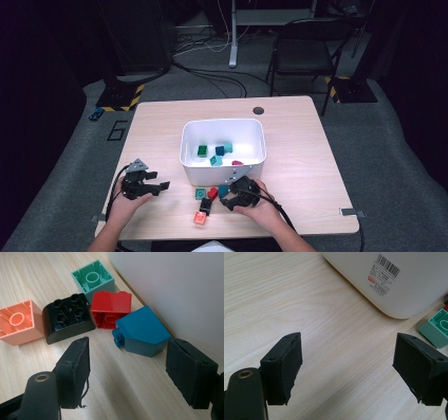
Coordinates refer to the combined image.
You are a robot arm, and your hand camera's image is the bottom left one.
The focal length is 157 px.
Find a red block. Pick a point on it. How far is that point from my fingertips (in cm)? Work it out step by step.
Where the fingertips would meet: pixel (127, 347), depth ≈ 11.2 cm
Red block: pixel (110, 309), depth ≈ 12.2 cm
Ahead = object depth − fingertip depth = 12.2 − 11.2 = 1.0 cm
Right of the fingertips ≈ -1.2 cm
Down from the fingertips ≈ -2.9 cm
Straight-line distance = √(ahead² + right² + down²) = √(1.0² + (-1.2)² + (-2.9)²) = 3.3 cm
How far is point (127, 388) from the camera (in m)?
0.13
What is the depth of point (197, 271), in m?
0.08
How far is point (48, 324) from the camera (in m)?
0.14
